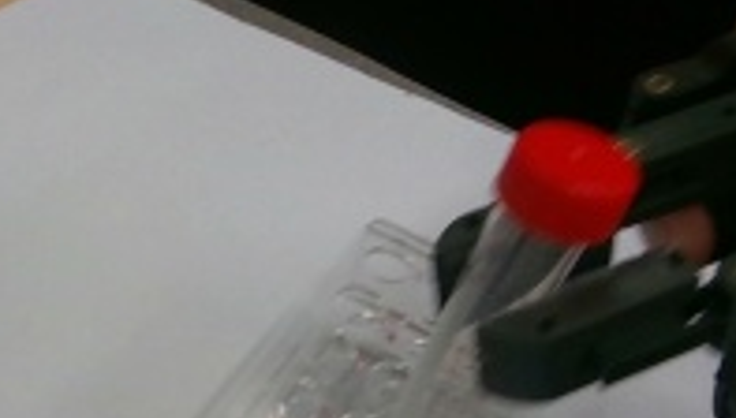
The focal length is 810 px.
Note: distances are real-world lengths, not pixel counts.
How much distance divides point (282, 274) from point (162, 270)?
56mm

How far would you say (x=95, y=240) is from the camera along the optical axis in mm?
371

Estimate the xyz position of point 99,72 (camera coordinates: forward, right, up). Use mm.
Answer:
(471, -161, 82)

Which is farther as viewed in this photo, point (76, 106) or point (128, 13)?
point (128, 13)

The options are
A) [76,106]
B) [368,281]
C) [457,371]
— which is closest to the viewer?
[457,371]

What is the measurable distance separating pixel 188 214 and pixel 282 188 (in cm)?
5.4

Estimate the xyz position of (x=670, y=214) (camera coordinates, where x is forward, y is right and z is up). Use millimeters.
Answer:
(209, 72, -2)

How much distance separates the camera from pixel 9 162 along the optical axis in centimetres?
39.9

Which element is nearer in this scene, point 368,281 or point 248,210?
point 368,281

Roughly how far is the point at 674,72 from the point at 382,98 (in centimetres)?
32.1

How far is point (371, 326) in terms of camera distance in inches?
10.90

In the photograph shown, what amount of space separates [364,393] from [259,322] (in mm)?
112

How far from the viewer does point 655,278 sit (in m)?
0.152

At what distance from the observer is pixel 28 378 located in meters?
0.307

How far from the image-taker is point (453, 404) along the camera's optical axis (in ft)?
0.547

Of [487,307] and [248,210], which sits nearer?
[487,307]

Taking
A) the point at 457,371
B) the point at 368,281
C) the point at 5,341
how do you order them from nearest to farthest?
the point at 457,371 < the point at 368,281 < the point at 5,341

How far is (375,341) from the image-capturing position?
27.2cm

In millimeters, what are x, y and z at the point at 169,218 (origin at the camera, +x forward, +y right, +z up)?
(393, -98, -5)

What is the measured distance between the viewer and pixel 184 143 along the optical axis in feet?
1.437

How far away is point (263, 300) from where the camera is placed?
36.7 centimetres

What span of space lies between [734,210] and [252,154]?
11.11 inches
